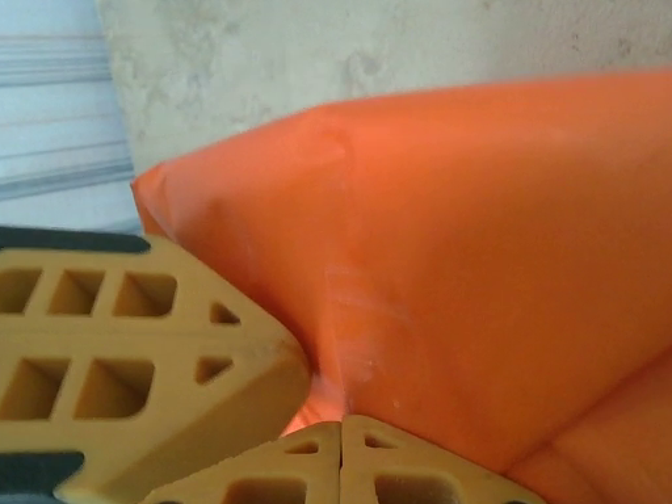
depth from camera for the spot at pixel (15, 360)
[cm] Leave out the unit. 8.1
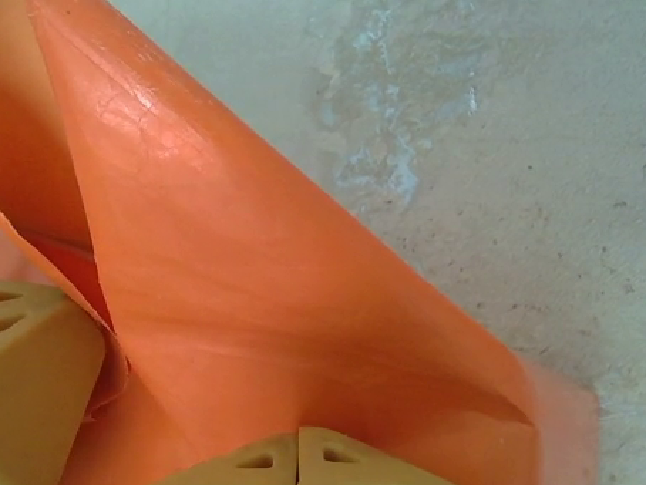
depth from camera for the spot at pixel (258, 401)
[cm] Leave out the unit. 9.0
